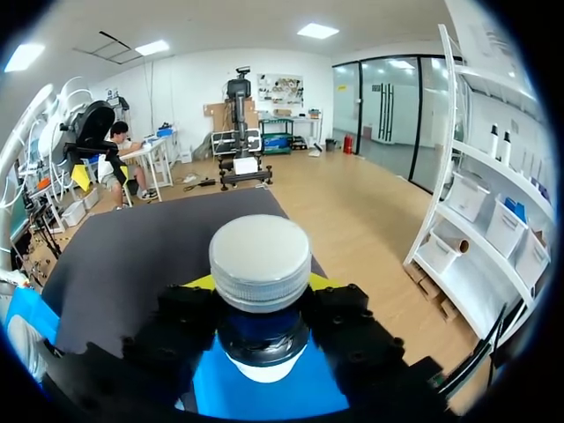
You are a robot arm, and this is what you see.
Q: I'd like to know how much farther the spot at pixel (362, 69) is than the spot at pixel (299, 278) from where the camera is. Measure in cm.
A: 271cm.
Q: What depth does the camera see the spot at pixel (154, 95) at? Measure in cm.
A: 288cm.
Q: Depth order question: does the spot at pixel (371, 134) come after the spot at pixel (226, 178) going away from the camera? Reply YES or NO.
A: YES.
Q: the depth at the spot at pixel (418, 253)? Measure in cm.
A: 101cm.
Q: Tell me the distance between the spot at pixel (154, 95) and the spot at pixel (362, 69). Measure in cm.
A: 445cm.
